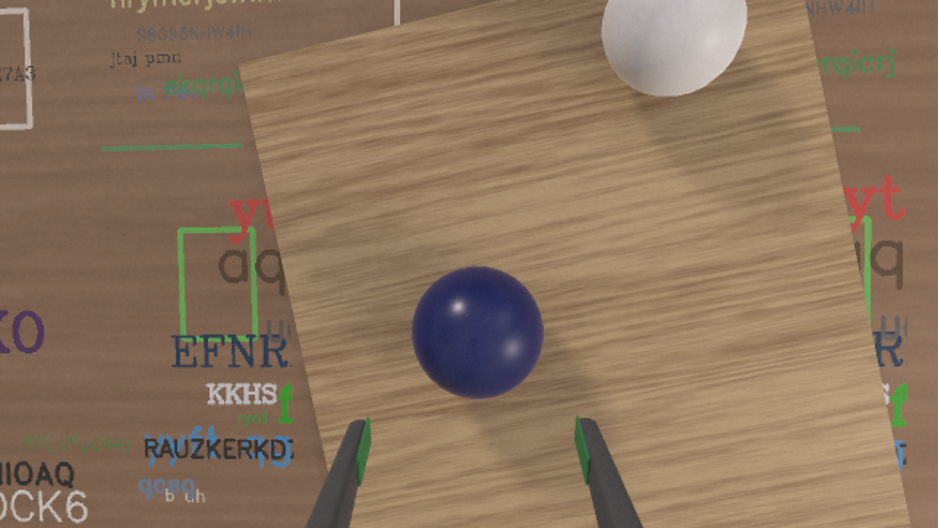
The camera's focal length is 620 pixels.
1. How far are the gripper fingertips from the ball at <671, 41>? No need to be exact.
approximately 17 centimetres
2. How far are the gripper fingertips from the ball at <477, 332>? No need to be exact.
approximately 10 centimetres
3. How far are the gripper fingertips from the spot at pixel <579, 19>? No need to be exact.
approximately 22 centimetres
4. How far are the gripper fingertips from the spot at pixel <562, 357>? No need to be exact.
approximately 16 centimetres
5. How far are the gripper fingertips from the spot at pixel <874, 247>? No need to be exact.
approximately 24 centimetres
